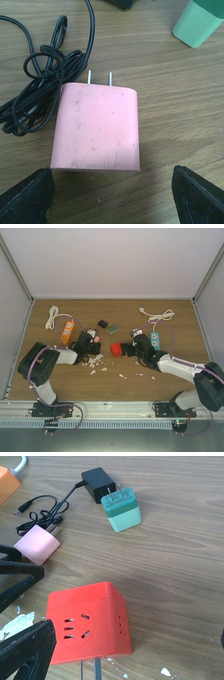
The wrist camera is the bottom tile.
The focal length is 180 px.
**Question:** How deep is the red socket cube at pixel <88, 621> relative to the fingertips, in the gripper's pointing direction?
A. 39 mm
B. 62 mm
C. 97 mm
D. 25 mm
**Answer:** A

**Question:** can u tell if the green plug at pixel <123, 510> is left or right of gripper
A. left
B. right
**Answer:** A

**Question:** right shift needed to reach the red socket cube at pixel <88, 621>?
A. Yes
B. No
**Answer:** B

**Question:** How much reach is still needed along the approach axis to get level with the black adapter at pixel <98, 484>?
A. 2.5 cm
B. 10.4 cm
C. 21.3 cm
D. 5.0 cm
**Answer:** C

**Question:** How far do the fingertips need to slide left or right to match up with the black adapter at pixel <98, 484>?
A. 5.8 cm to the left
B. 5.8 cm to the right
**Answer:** A

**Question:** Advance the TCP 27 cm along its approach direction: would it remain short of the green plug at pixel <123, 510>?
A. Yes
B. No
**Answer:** B

